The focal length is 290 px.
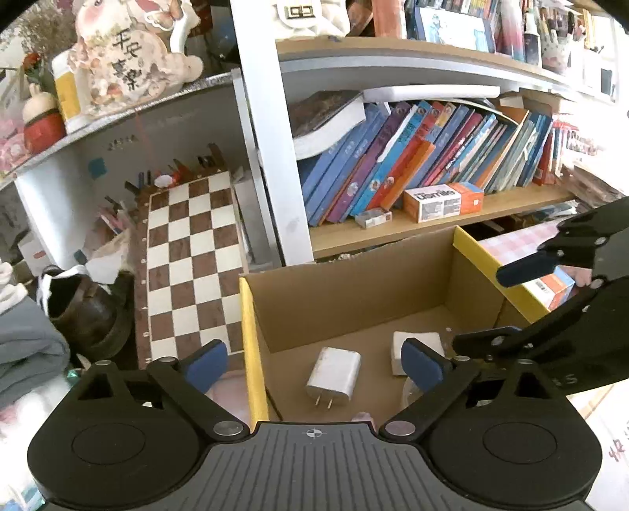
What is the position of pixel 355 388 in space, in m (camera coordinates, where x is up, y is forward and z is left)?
(-0.126, 0.296, -0.043)

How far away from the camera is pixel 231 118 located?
53.1cm

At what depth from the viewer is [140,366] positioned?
0.279 metres

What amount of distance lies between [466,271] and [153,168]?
615 mm

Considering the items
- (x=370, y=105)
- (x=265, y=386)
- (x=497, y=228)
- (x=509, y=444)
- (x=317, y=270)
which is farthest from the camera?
(x=497, y=228)

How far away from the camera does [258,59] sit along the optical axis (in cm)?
25.1

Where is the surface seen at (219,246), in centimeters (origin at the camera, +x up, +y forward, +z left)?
(3.0, 34.2, 11.7)

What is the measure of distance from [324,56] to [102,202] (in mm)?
500

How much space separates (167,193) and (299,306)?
26.2 centimetres

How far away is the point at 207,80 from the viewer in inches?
11.81

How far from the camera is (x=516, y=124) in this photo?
0.443 meters

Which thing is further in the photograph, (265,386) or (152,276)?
(152,276)

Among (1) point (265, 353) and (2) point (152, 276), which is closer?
(1) point (265, 353)

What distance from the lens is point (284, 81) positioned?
1.658 feet

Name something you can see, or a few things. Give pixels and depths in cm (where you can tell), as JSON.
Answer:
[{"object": "white foam block", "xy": [429, 339]}, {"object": "cardboard box", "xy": [346, 299], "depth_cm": 31.7}, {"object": "white charger", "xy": [334, 376], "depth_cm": 27.7}]

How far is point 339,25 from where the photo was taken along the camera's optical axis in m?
0.263

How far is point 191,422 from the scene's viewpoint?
61 mm

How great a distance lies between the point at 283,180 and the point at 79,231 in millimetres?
450
